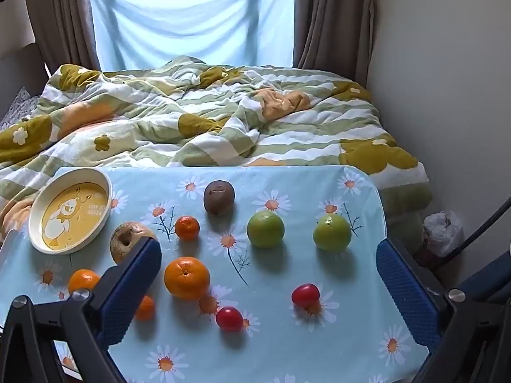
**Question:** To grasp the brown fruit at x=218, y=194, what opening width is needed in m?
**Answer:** around 0.049m

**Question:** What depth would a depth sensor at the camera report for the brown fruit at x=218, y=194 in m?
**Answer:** around 0.392m

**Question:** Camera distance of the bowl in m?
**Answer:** around 0.375m

